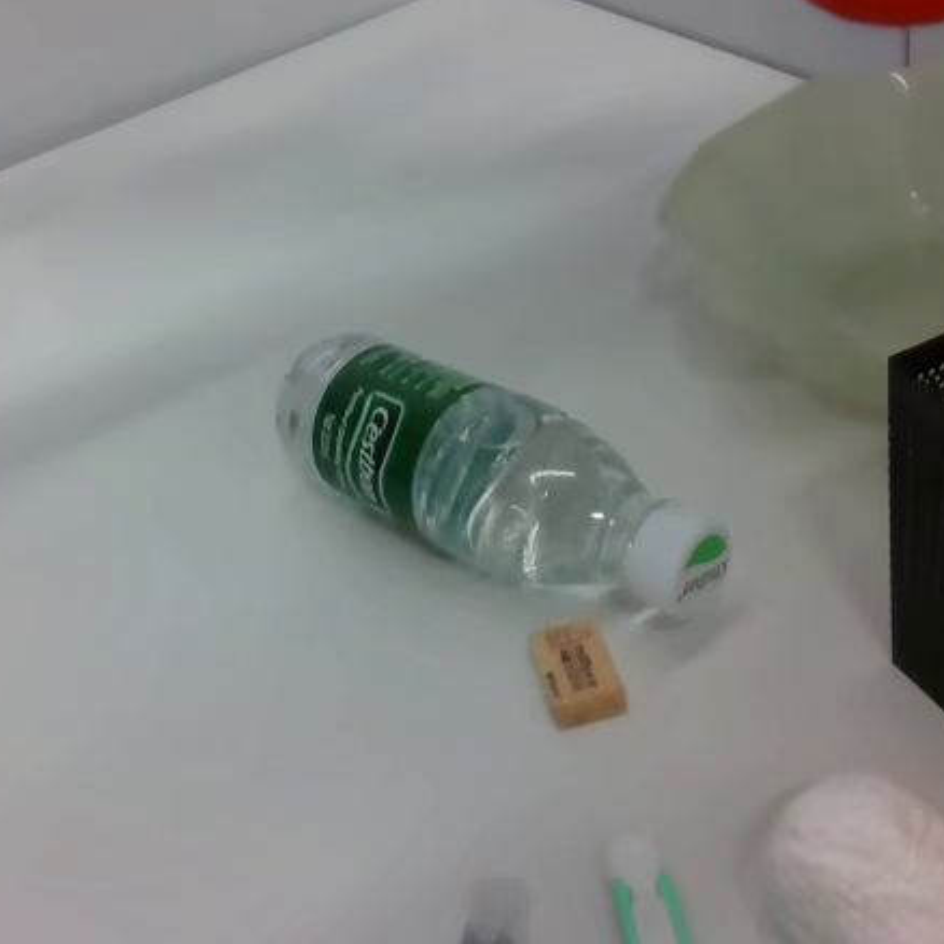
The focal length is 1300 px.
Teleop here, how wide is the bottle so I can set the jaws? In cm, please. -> 6.0
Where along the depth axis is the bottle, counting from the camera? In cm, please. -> 42.7
